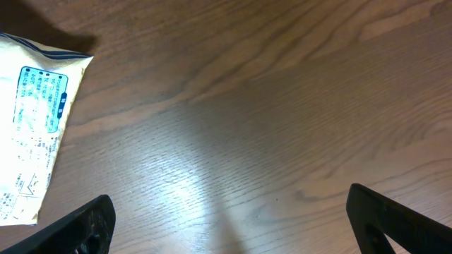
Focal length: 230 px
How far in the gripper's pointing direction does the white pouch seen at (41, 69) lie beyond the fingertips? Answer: Around 0.125 m.
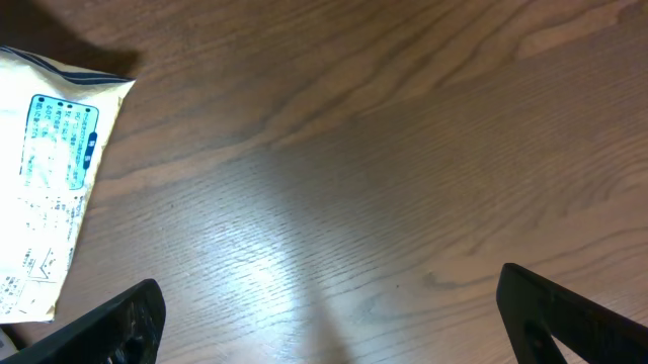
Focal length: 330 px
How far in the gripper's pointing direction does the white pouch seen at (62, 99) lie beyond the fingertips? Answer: Around 0.125 m.
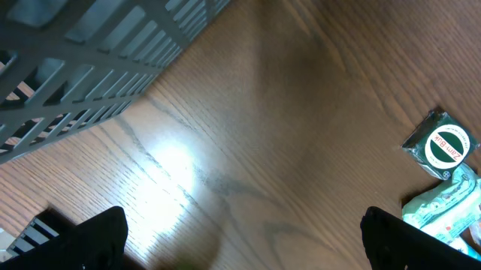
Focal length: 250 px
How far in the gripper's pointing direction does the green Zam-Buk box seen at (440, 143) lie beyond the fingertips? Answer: Around 0.192 m.
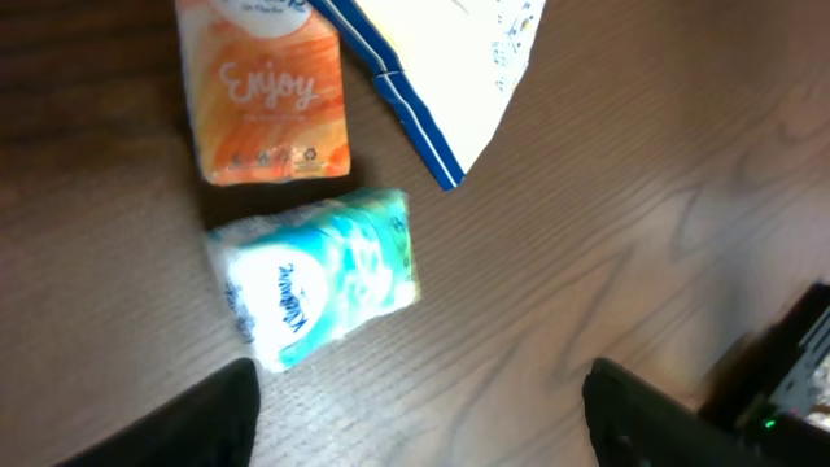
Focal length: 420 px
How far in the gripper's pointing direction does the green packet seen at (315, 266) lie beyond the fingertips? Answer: Around 0.054 m.
